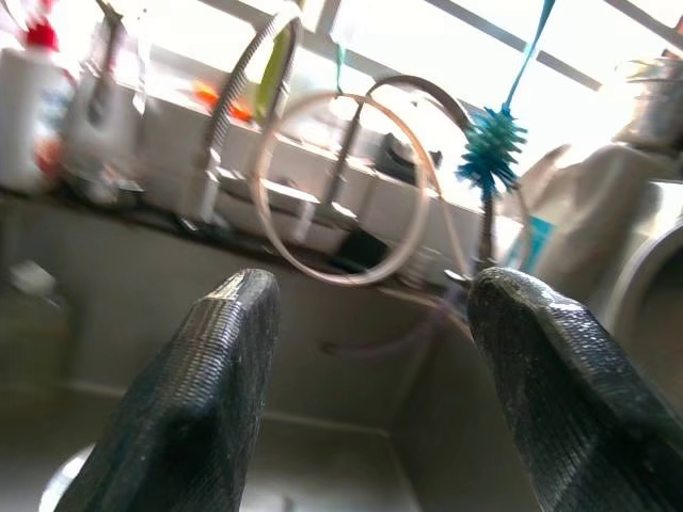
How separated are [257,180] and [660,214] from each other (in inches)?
16.95

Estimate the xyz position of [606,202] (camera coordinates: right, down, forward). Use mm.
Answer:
(299, -59, 480)

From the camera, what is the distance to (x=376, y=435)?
0.629 meters

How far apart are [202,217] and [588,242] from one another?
419 millimetres

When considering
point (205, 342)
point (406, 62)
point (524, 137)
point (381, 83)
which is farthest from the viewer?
point (406, 62)

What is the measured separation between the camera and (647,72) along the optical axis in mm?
511

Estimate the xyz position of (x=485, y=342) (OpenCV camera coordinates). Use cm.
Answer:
(3.1, 2.0, 9.3)

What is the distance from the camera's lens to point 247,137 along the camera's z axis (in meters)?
0.515

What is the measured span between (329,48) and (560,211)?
0.355 m

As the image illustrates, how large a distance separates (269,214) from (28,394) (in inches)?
12.74

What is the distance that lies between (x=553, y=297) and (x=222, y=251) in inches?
18.16

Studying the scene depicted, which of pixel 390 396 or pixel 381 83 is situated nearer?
pixel 381 83

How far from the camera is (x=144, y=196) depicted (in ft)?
1.687

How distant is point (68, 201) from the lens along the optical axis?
1.493 ft

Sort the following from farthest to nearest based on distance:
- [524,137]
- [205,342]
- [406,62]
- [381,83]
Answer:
1. [406,62]
2. [381,83]
3. [524,137]
4. [205,342]

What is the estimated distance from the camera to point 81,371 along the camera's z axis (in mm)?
513

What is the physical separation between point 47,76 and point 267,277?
1.489 feet

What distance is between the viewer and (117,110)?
0.479 m

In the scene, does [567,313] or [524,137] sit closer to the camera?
[567,313]

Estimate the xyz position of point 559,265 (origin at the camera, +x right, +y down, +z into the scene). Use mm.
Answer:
(255, 13, 500)

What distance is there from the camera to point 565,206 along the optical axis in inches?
20.54

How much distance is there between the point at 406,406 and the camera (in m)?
0.606

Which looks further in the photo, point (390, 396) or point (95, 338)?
point (390, 396)
